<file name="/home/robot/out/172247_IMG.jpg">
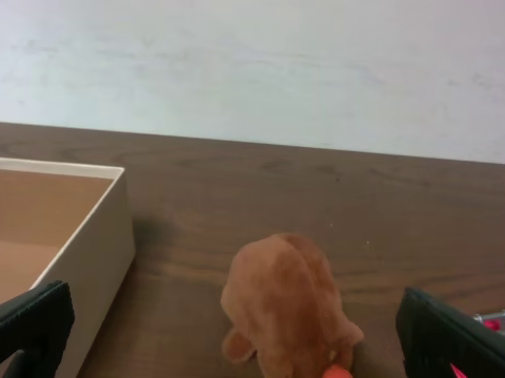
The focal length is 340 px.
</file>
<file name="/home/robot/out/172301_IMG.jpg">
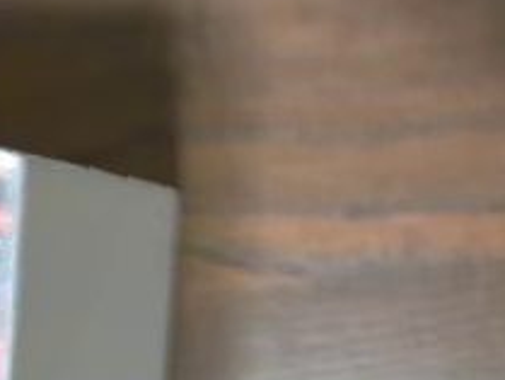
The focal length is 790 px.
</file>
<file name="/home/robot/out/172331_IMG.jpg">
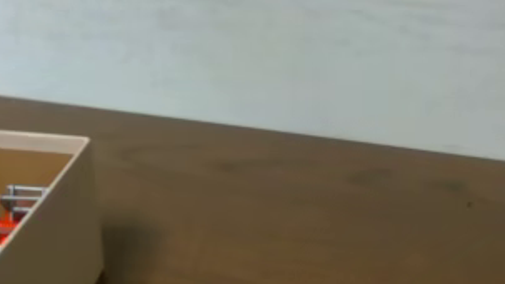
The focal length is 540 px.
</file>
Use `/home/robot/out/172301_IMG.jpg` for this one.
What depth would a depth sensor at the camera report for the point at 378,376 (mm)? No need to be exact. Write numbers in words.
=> two hundred fifty-five millimetres
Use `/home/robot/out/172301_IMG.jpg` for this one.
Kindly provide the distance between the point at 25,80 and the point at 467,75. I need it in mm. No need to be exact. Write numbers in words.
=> one hundred fifty-two millimetres
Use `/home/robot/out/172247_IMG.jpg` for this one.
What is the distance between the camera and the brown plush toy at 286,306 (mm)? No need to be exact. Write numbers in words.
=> two hundred twenty millimetres
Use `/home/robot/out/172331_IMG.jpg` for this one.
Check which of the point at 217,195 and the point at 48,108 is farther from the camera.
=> the point at 48,108
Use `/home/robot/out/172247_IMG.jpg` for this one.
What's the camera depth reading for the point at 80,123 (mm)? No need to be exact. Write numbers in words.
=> six hundred ten millimetres
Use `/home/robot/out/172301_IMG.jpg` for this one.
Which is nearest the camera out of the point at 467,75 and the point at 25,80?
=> the point at 467,75
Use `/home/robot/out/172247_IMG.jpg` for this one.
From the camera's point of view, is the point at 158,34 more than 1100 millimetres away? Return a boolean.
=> false
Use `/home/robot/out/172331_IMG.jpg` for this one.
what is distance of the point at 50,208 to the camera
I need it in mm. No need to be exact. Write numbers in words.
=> two hundred eighty-five millimetres
